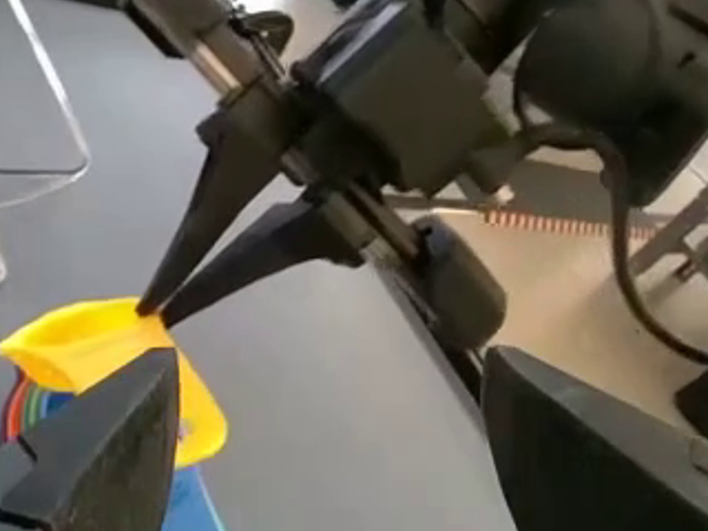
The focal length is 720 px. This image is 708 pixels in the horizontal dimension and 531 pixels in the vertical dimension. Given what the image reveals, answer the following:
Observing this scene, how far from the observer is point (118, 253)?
45.9cm

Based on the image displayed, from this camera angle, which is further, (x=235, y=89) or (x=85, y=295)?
(x=85, y=295)

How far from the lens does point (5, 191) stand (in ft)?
1.458

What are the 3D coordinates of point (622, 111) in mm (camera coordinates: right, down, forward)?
(89, -51, 250)

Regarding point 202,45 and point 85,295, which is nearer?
point 202,45

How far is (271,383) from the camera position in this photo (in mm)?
447

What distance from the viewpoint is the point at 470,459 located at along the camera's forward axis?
498 millimetres

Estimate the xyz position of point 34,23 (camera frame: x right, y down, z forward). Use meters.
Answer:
(-0.280, -0.212, 0.603)

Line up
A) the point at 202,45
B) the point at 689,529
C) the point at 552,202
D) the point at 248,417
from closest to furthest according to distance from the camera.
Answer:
1. the point at 689,529
2. the point at 202,45
3. the point at 248,417
4. the point at 552,202

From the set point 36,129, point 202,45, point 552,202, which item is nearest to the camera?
point 202,45

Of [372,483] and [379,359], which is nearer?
[372,483]

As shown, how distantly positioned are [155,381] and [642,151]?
0.703 feet

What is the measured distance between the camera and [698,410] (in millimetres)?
2506

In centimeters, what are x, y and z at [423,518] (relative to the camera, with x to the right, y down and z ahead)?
(4.1, 15.2, 43.6)

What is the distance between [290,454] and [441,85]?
271 mm

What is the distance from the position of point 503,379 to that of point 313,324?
1.362 feet

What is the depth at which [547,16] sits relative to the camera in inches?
9.80

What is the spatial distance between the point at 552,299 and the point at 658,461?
2.647 metres

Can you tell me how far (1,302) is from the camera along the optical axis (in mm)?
382

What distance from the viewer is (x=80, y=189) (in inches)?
19.08

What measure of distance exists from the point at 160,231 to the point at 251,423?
0.531 feet

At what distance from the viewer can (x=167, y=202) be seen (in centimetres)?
52.4

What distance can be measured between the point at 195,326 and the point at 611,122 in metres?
0.285
